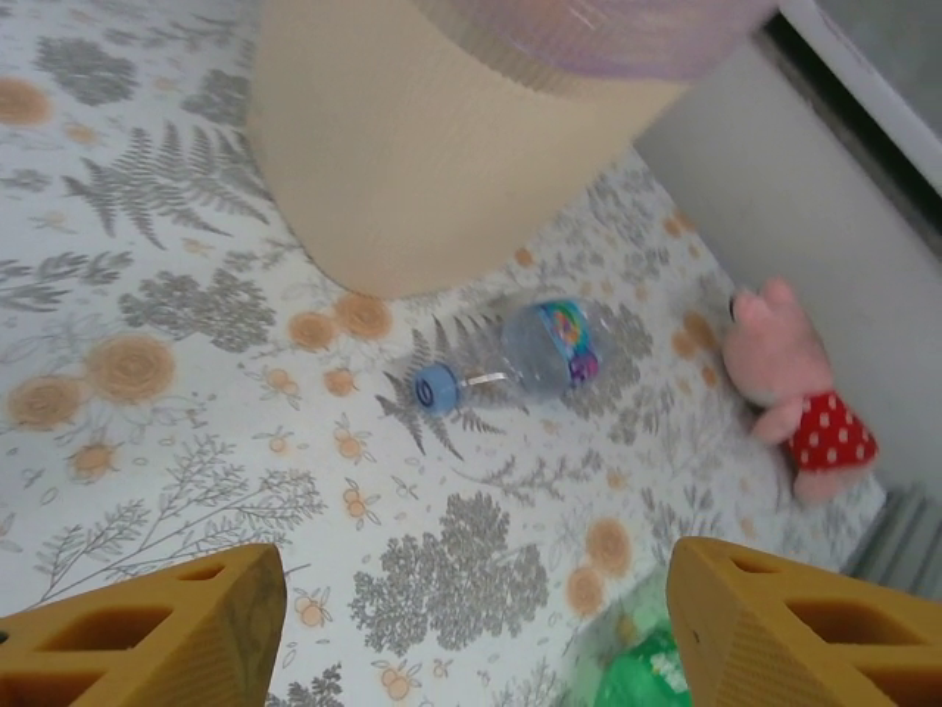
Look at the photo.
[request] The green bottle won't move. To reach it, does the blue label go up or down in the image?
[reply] down
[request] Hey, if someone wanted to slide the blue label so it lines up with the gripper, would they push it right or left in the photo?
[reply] left
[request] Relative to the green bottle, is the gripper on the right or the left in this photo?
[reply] left
